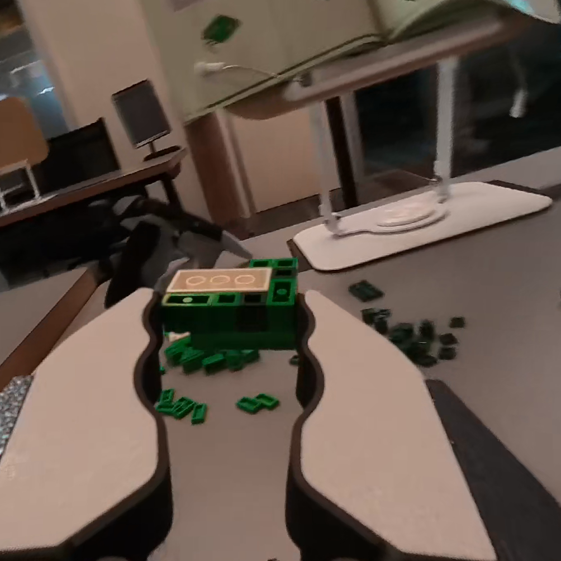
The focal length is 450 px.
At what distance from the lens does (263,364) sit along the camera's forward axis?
31.4 centimetres

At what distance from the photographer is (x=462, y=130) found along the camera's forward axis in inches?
137.21

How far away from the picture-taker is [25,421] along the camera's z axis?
0.074 metres

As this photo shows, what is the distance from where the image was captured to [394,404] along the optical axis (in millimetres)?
88

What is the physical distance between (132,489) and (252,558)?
0.136 metres

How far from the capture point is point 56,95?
11.403 ft

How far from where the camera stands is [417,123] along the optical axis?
13.663ft

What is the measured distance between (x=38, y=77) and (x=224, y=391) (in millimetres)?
4093

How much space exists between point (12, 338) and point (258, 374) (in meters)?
0.276

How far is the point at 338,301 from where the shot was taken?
0.381 m

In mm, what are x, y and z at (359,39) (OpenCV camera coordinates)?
(61, -196, 410)

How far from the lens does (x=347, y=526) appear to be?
0.064 m

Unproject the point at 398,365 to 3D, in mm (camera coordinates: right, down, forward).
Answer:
(25, 19, 100)

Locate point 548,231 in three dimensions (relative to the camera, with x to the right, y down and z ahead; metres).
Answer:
(0.215, -0.035, 0.406)

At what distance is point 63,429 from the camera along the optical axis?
74mm
